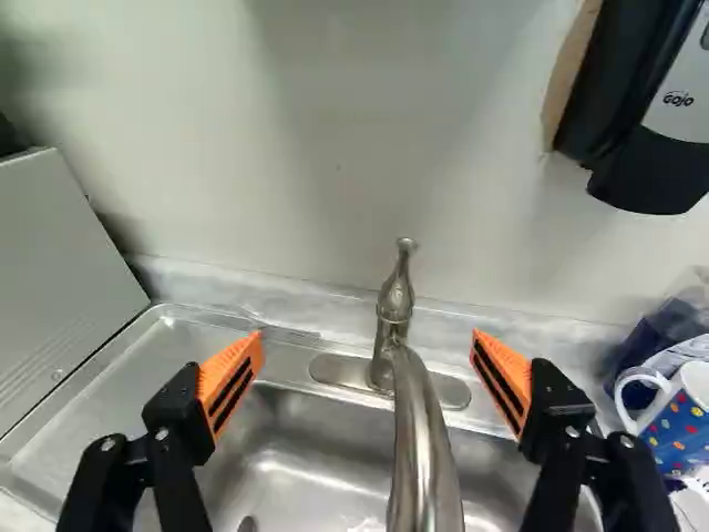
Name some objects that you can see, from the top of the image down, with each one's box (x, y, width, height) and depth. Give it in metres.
- metal faucet: [369, 238, 95, 294], 0.166 m
- stainless steel sink: [0, 306, 537, 226], 0.507 m

